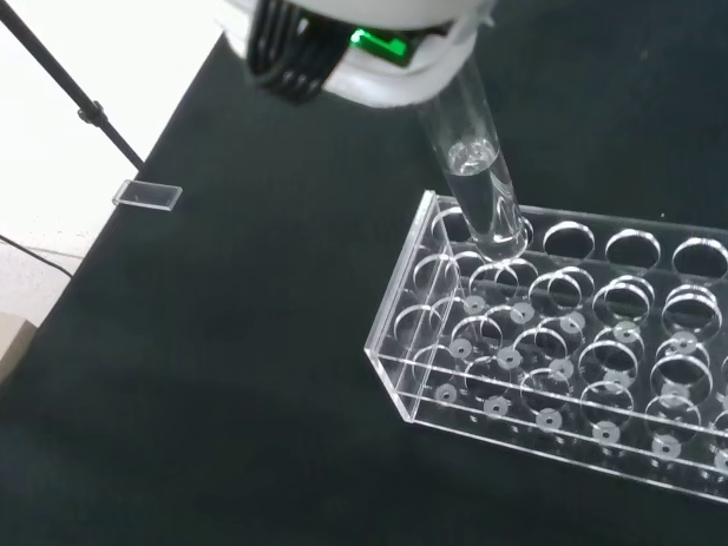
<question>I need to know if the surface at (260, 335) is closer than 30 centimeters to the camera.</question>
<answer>nope</answer>
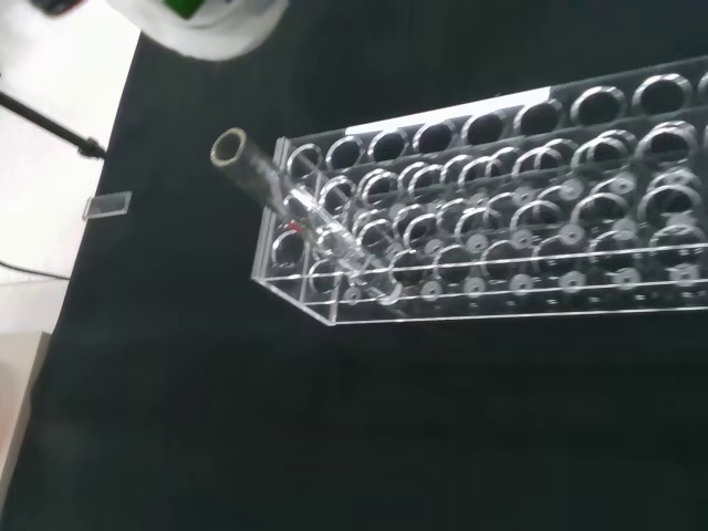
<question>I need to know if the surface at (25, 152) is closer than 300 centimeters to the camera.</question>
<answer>yep</answer>
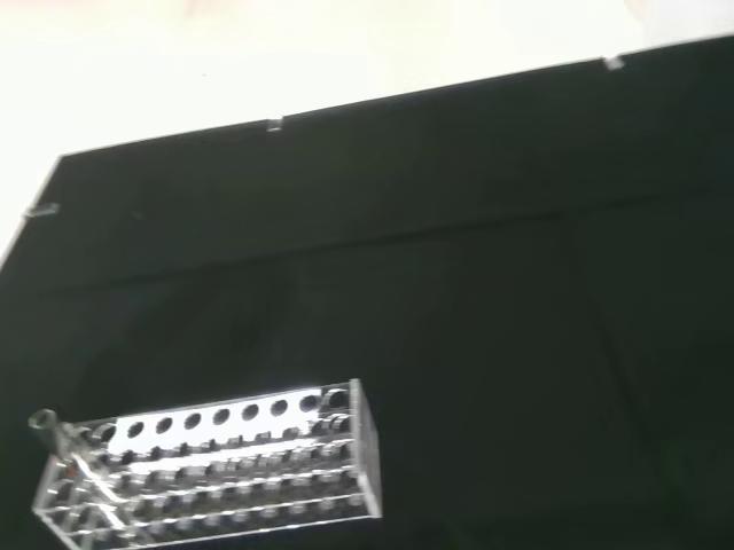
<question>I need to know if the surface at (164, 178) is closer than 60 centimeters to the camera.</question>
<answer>nope</answer>
